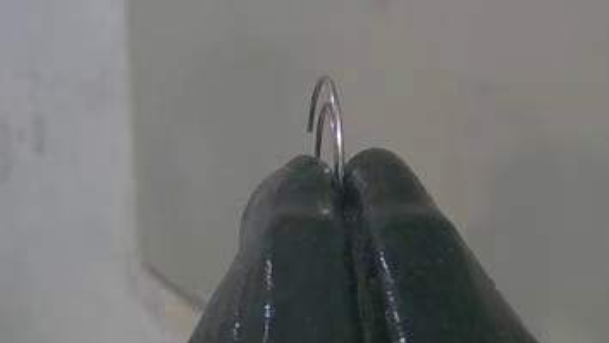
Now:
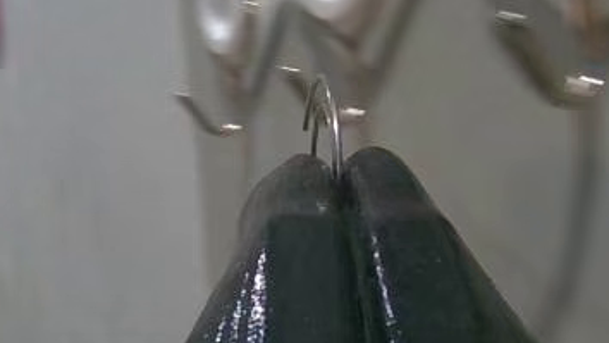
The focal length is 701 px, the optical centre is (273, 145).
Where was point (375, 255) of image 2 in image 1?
on the gripper
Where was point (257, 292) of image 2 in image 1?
on the gripper
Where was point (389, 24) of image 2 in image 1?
out of view
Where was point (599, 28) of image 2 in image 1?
out of view
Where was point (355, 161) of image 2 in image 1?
on the gripper
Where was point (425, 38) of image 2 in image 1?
out of view
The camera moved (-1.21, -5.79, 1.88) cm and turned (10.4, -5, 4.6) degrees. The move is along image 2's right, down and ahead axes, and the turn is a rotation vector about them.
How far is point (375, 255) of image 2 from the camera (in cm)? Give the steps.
Match in image 1: it moves with the camera, so can't triangulate
Depth by eye: about 7.0 cm
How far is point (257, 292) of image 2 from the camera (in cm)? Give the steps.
Match in image 1: it moves with the camera, so can't triangulate
Depth by eye: about 6.6 cm
